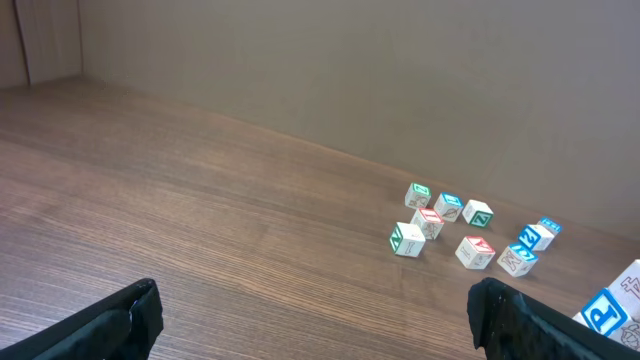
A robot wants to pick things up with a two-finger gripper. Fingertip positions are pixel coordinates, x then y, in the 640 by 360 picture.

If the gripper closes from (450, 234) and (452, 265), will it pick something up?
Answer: No

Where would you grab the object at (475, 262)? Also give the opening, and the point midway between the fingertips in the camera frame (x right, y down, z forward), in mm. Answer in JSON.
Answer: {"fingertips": [[452, 243], [493, 270]], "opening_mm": 58, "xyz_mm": [199, 100, 426]}

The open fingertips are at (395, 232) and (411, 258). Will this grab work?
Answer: Yes

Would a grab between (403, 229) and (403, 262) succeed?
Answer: Yes

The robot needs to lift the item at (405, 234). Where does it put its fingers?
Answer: [[377, 240], [428, 247]]

